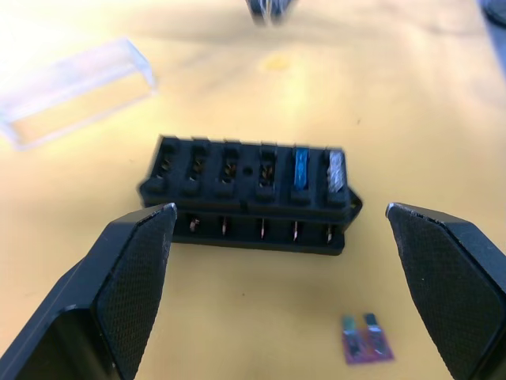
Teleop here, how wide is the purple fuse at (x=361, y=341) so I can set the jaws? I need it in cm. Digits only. 1.7
